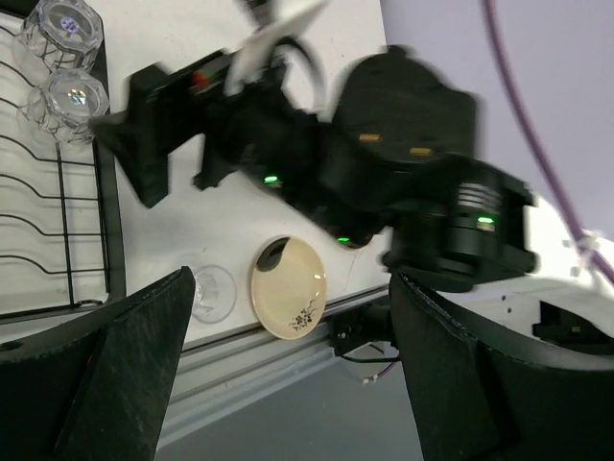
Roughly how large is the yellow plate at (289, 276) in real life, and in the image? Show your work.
True span ≈ 15.1 cm
Edges: (288, 237), (288, 339)
Span in the image = 339 - 237 = 102 px
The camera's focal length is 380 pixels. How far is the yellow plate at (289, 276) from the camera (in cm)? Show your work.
Depth = focal length * true span / span in the image = 380 * 15.1 / 102 = 56.3 cm
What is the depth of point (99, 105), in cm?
32.2
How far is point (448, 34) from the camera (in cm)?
83.4
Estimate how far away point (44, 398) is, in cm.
6.6
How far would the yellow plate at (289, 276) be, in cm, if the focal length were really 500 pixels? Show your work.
Depth = focal length * true span / span in the image = 500 * 15.1 / 102 = 74.0 cm
